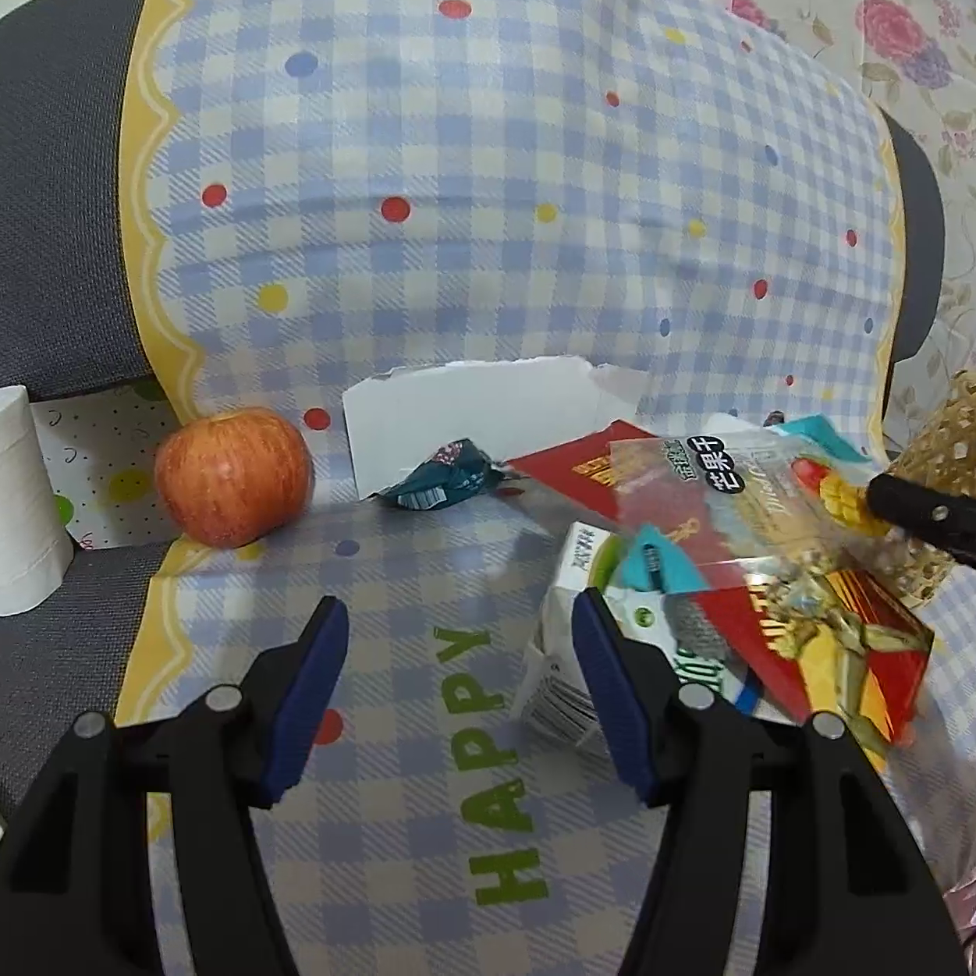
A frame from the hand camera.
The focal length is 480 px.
Q: With respect to the red packet, is the apple on the right or the left as seen in the photo?
A: left
Q: In terms of the image's left and right, which way does the milk carton at (x=562, y=665) go to reach the apple?
A: left
Q: Seen from the camera, does the red packet appear closer or farther than the apple?
A: closer
Q: With respect to the red packet, where is the teal wrapper in depth from the camera: closer or farther?
A: farther
Q: Seen from the wrist camera, is moving the apple toward the blue checked cloth at (x=428, y=275) a move to the right or to the left?
A: right
Q: Taking the apple as the fixed target, in which direction, right or left, must the teal wrapper travel within the frame?
A: left
Q: Tell me whether the blue checked cloth at (x=428, y=275) needs to go down or up in the image to reach the milk carton at (x=562, y=665).
A: down
Q: is a 2.2 inches opening between the fingers too small for the teal wrapper? (yes/no)
A: no
